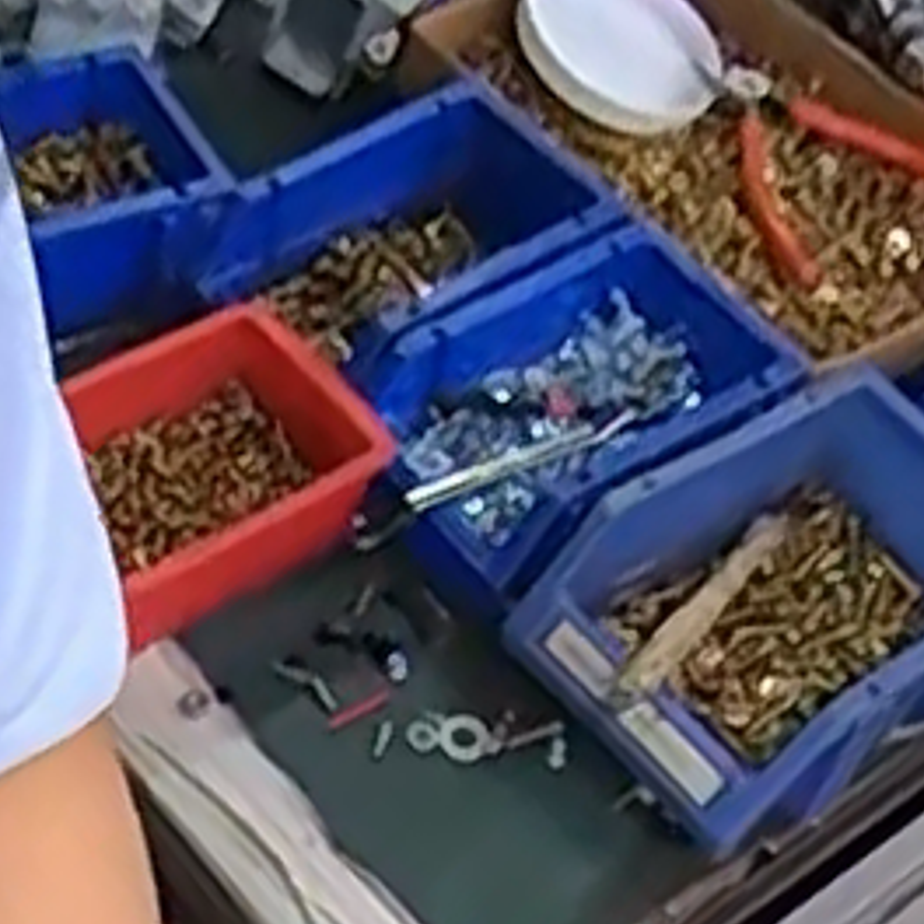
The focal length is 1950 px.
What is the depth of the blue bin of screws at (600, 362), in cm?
79.4
